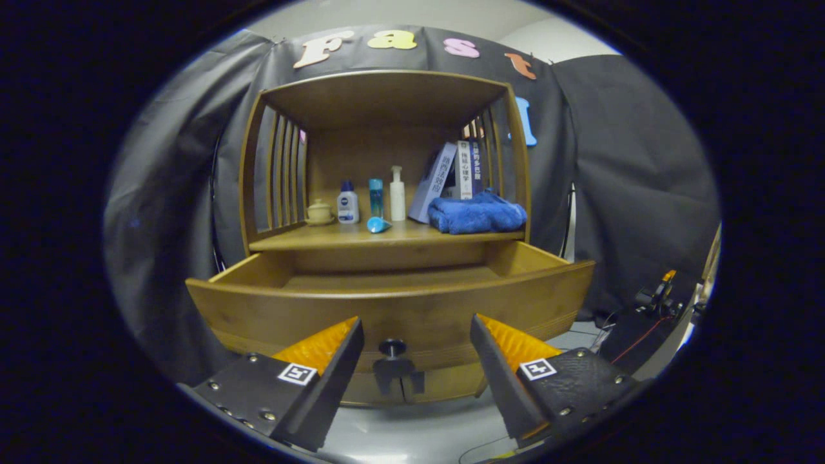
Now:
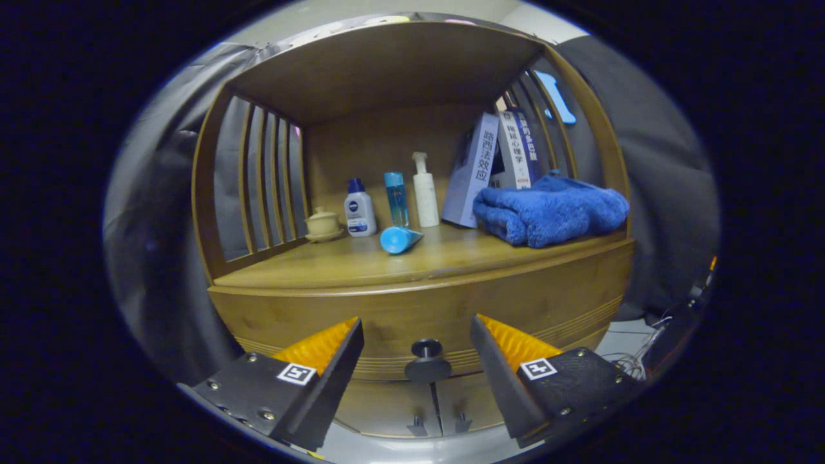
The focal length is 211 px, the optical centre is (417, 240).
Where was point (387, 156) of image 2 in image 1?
[373, 164]
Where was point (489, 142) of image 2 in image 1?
[445, 165]
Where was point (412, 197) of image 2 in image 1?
[388, 199]
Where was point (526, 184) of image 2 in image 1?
[468, 196]
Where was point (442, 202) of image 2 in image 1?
[409, 203]
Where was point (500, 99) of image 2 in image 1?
[466, 127]
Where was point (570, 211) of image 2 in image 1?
[475, 215]
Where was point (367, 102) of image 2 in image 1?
[364, 121]
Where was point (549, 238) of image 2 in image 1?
[460, 229]
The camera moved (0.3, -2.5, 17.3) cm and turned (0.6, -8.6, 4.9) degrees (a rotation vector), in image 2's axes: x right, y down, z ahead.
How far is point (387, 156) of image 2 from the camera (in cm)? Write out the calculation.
Same point in image 1: (373, 164)
Lens distortion: too large to triangulate
Depth ≈ 47.9 cm
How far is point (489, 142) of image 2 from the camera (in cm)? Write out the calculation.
Same point in image 1: (445, 165)
Lens distortion: too large to triangulate
Depth ≈ 32.0 cm
